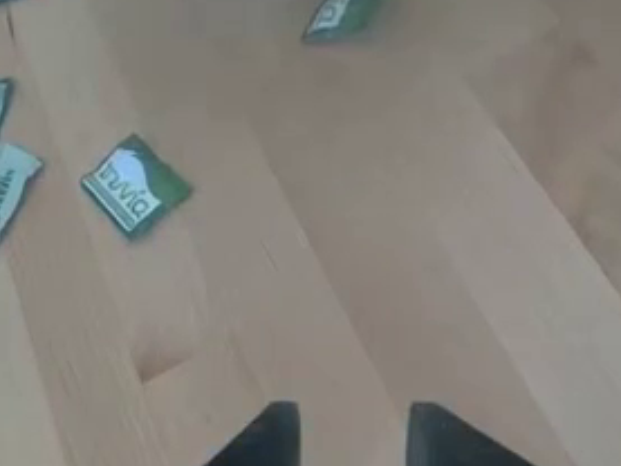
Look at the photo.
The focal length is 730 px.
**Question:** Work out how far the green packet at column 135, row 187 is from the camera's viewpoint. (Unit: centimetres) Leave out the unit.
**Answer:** 35.8

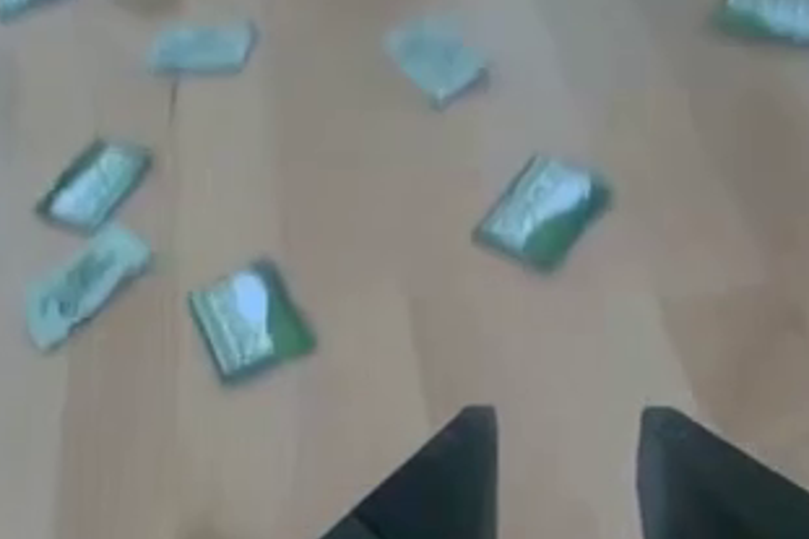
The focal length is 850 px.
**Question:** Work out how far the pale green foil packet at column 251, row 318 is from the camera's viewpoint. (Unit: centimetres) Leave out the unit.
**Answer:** 34.2

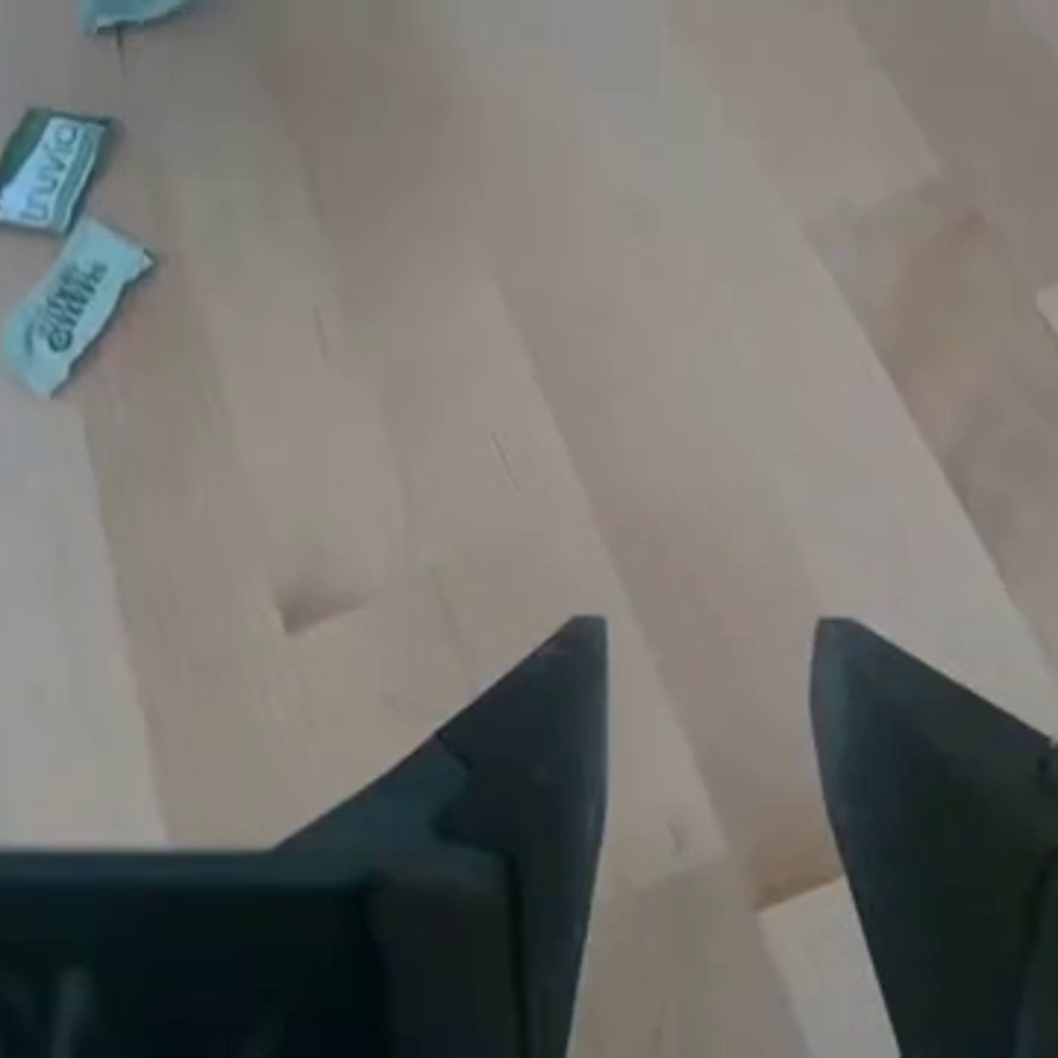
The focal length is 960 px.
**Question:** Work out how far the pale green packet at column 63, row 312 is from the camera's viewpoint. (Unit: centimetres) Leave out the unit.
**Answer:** 31.9

